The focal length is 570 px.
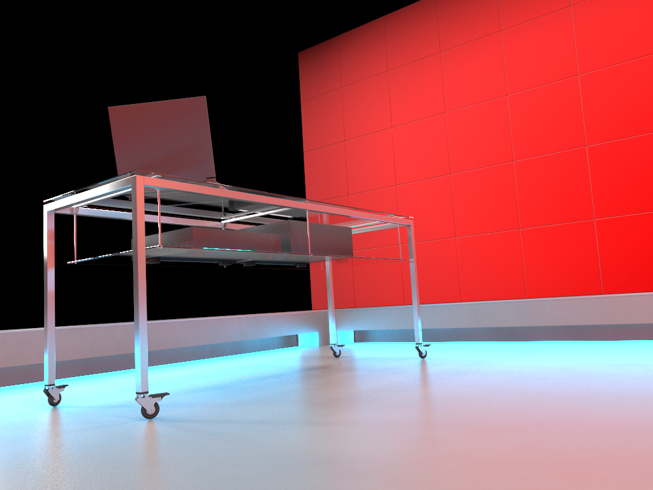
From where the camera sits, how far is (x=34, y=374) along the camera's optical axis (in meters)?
2.68

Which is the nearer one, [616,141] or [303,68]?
[616,141]

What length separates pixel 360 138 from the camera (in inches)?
197

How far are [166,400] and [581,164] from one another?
10.4 ft

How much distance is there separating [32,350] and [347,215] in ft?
4.96

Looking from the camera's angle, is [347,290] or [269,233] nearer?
[269,233]

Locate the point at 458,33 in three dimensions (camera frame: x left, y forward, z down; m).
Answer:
(-1.04, 4.45, -1.66)

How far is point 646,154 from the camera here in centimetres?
359

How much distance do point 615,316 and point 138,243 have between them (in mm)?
2469

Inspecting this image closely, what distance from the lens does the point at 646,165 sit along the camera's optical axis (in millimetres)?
3591

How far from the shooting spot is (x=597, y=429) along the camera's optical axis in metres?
1.14

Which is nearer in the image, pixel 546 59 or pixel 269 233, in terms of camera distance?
pixel 269 233

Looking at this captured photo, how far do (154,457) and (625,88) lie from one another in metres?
3.73

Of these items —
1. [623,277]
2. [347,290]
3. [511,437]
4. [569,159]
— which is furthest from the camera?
[347,290]

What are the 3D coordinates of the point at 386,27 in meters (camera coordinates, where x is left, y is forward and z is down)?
(-0.52, 4.88, -1.87)

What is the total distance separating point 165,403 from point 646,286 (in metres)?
3.08

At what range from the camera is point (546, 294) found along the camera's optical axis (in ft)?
12.9

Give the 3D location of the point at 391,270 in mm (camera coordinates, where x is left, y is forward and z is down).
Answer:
(-547, 4730, 216)

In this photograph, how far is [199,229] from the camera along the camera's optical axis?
6.37ft

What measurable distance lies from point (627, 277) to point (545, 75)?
1.51m

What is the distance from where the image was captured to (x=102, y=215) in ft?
6.78

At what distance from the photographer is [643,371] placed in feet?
6.21

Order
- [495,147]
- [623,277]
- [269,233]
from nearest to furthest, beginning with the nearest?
1. [269,233]
2. [623,277]
3. [495,147]
